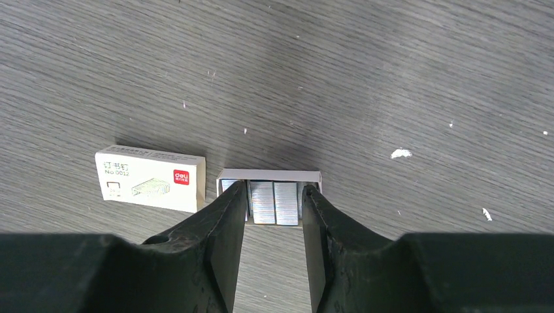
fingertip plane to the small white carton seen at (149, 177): 0.2 inches
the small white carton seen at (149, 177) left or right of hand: Left
